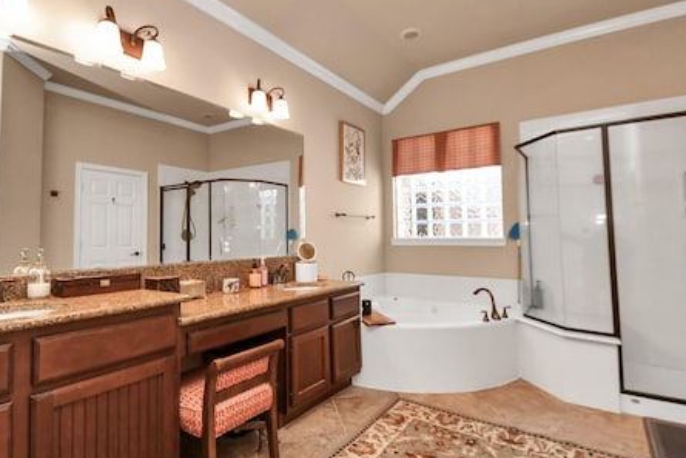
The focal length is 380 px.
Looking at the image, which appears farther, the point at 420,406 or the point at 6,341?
the point at 420,406

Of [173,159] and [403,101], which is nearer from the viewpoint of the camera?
[173,159]

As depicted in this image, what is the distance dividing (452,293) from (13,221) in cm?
347

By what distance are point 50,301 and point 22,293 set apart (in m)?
0.18

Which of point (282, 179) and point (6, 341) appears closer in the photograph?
point (6, 341)

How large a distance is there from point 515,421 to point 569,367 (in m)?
0.66

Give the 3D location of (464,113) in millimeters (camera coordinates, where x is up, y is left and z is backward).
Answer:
(1132, -1223, -3953)

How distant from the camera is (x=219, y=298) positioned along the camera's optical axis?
217 cm

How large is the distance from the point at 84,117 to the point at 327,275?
214 cm

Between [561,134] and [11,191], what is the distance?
359 centimetres

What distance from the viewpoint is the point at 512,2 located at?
3084 mm

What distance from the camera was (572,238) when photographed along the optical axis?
3.11 meters

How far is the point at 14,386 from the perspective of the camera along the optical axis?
110cm

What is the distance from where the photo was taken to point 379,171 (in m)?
4.35

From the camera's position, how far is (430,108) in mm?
4155

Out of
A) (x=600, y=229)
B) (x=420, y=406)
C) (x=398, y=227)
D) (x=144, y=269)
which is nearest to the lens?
(x=144, y=269)

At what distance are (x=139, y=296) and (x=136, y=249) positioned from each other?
0.51 metres

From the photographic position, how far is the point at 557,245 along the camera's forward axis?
320cm

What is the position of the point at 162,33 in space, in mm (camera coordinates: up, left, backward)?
(1118, 1050, -2309)

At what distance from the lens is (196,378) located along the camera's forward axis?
1.77 metres

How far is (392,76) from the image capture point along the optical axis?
405 centimetres

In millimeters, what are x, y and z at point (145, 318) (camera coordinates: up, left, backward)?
(-360, 777, -1450)

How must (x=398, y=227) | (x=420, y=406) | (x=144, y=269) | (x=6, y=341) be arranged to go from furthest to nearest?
1. (x=398, y=227)
2. (x=420, y=406)
3. (x=144, y=269)
4. (x=6, y=341)
